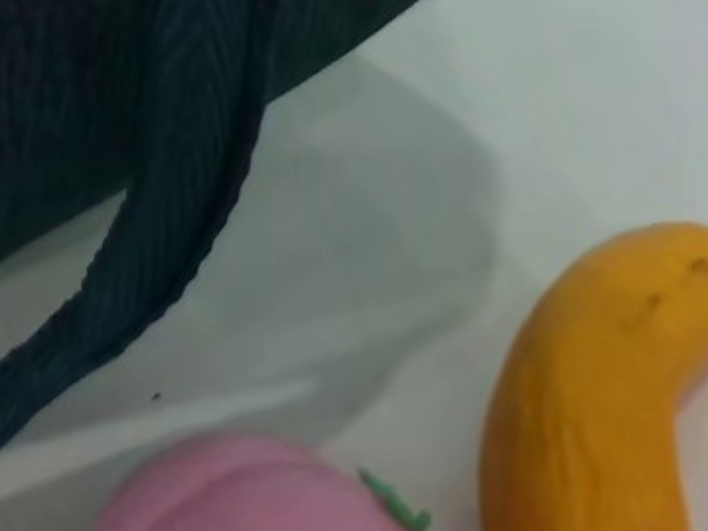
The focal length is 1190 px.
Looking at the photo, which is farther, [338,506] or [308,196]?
[308,196]

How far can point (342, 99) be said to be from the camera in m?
0.308

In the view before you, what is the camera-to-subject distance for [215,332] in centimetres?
25.5

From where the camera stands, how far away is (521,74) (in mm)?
327

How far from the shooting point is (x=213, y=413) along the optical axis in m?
0.242

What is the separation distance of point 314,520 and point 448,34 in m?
0.183

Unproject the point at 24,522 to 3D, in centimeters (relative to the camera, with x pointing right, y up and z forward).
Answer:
(-6.0, -4.7, 22.2)

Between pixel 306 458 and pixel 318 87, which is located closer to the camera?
pixel 306 458

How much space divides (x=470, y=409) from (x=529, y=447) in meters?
0.038

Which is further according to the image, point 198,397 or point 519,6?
point 519,6

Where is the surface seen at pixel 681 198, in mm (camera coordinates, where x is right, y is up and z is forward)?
(84, 17, 305)

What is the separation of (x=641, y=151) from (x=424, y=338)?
0.304 feet

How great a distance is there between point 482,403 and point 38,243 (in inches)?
3.97

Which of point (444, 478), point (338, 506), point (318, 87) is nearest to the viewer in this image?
point (338, 506)

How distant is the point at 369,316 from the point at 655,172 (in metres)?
0.095

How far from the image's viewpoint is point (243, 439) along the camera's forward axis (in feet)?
0.662

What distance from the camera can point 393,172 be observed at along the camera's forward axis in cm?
29.4

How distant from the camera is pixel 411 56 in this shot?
1.062ft

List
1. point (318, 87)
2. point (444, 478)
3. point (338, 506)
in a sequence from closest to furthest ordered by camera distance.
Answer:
1. point (338, 506)
2. point (444, 478)
3. point (318, 87)

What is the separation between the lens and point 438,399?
25.2 centimetres

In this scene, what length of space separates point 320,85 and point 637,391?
12.7cm

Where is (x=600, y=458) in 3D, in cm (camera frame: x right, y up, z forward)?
(4.4, -3.4, 21.0)

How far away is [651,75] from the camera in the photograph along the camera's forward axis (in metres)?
0.336
